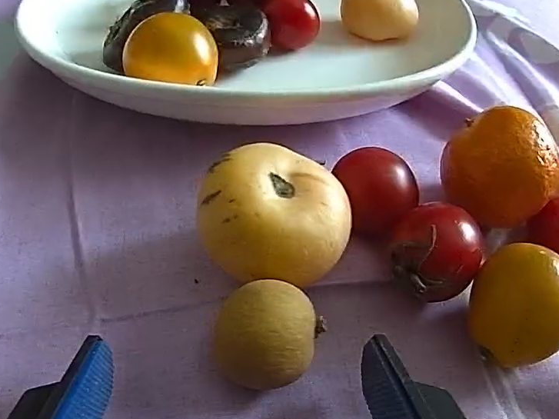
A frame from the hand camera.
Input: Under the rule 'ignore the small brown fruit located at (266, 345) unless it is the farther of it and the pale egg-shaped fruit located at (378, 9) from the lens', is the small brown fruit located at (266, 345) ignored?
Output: yes
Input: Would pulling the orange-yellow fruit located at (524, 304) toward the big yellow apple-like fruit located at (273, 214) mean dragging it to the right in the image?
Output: no
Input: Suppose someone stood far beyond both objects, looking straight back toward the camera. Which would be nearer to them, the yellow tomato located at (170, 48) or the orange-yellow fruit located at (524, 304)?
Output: the yellow tomato
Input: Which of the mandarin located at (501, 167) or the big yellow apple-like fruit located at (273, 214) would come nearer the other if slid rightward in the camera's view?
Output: the big yellow apple-like fruit
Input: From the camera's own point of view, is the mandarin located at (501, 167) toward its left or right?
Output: right
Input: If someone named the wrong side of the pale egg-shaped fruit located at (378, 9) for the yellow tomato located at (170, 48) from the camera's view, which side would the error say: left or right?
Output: right
